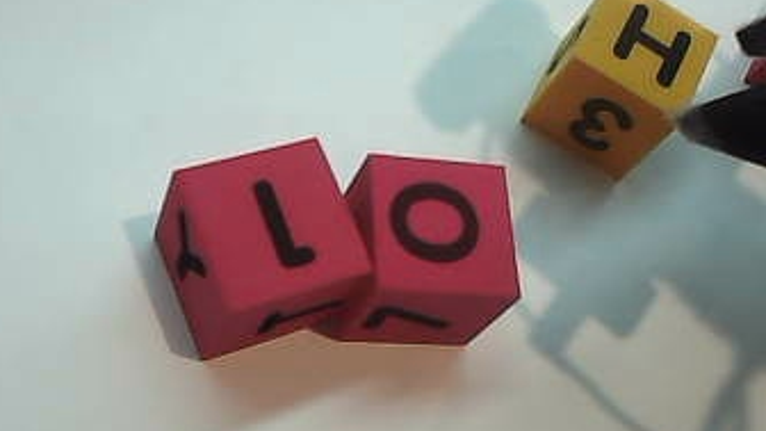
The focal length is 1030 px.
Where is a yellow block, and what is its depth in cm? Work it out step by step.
Location: (618, 71)
Edge pixels: (574, 153), (669, 5)
Size in the image = sqrt((669 - 574)**2 + (153 - 5)**2) = 176 px
Physical size ~ 6.9 cm
Distance from the camera = focal length * physical size / size in the image = 1030 * 6.9 / 176 = 40.4 cm
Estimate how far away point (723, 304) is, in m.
0.43
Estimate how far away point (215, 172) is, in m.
0.33
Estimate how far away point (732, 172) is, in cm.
45.9
